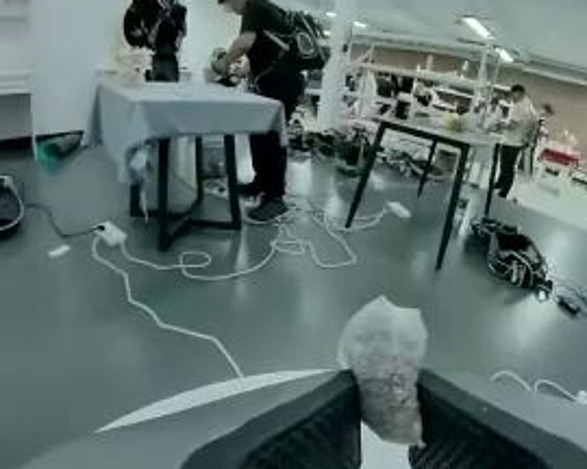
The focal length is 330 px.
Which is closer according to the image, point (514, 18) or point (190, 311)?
point (190, 311)

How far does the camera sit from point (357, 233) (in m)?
2.589

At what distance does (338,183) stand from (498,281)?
2152 mm

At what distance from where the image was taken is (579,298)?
1.780 m

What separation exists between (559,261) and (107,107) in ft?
11.737

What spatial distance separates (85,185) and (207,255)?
5.549 ft

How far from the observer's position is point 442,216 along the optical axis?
120.60 inches

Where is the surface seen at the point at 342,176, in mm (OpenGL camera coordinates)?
(576, 699, -3914)

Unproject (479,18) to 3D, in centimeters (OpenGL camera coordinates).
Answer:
(351.2, 440.9, -505.4)

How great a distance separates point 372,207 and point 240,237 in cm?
137.0

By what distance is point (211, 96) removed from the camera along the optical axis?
5.811 feet

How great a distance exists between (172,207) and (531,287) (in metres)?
2.795

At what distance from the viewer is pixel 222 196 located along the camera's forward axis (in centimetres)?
300.3

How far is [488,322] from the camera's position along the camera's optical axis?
5.317ft

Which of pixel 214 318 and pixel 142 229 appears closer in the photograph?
pixel 214 318

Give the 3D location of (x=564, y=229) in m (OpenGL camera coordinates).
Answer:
(3.150, 0.017, -3.022)

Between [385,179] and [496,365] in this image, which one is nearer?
[496,365]

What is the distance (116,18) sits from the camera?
389.0 centimetres

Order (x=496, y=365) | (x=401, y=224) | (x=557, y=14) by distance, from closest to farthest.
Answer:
(x=496, y=365) < (x=401, y=224) < (x=557, y=14)

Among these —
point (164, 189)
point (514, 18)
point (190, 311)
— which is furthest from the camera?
point (514, 18)

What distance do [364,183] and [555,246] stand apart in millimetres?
2058

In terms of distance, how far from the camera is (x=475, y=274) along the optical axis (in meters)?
2.094

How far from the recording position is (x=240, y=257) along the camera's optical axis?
2.152m
